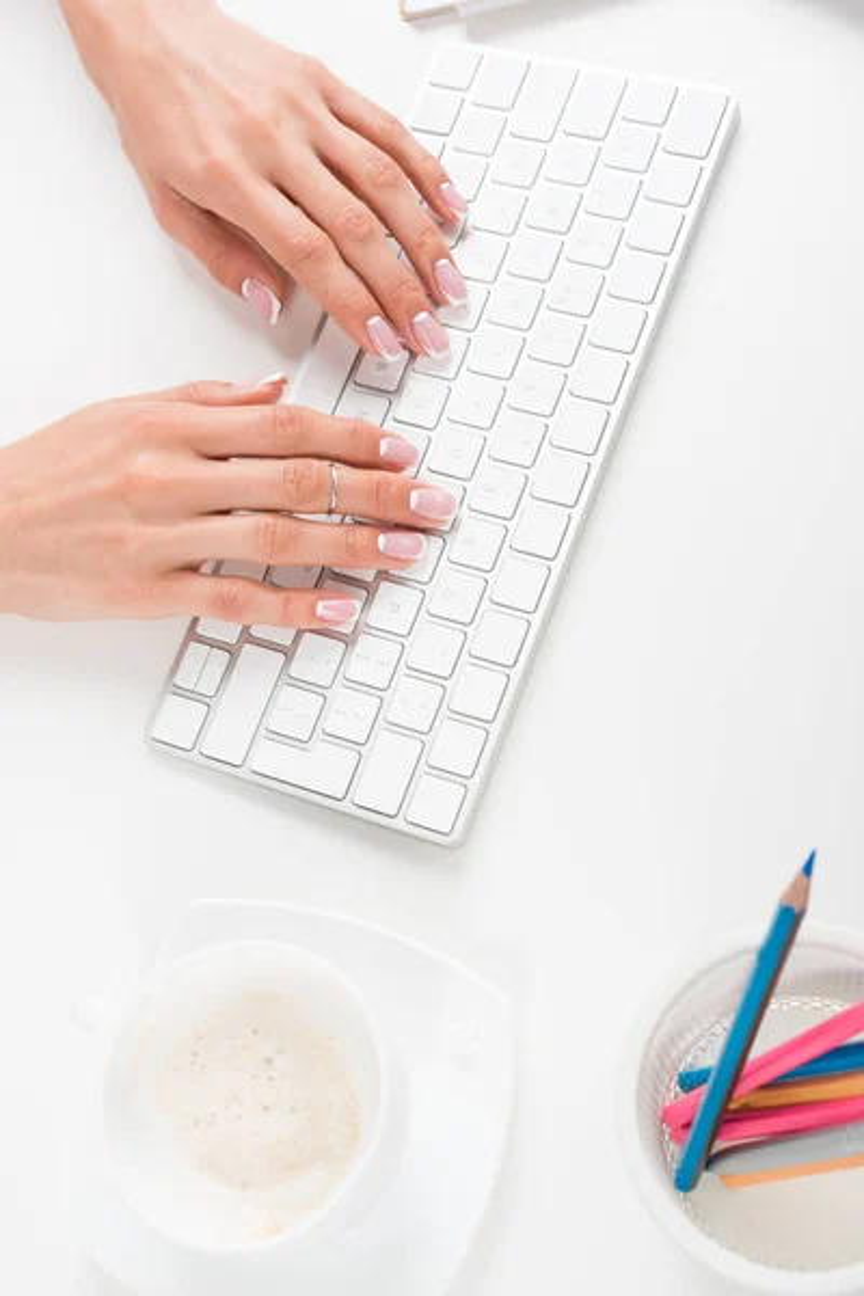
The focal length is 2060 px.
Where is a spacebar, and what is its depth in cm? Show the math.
Position in the image: (325, 370)
Endpoints: (309, 407), (342, 331)
Apparent size = √((342 − 309)² + (407 − 331)²) = 83 px
Physical size ≈ 3.1 cm
Distance = focal length × physical size ÷ apparent size = 2060 × 3.1 ÷ 83 = 76.9 cm
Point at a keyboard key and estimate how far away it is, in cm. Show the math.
Position in the image: (243, 705)
Endpoints: (219, 759), (268, 649)
Apparent size = √((268 − 219)² + (759 − 649)²) = 120 px
Physical size ≈ 4.3 cm
Distance = focal length × physical size ÷ apparent size = 2060 × 4.3 ÷ 120 = 73.8 cm
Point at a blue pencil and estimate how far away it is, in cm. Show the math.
Position in the image: (744, 1029)
Endpoints: (679, 1189), (813, 852)
Apparent size = √((813 − 679)² + (1189 − 852)²) = 363 px
Physical size ≈ 10.0 cm
Distance = focal length × physical size ÷ apparent size = 2060 × 10.0 ÷ 363 = 56.7 cm
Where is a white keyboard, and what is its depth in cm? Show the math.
Position in the image: (480, 435)
Endpoints: (318, 798), (629, 78)
Apparent size = √((629 − 318)² + (798 − 78)²) = 784 px
Physical size ≈ 28.5 cm
Distance = focal length × physical size ÷ apparent size = 2060 × 28.5 ÷ 784 = 74.9 cm
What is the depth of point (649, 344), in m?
0.751
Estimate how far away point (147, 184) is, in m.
0.830
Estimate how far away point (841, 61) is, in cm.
78.2
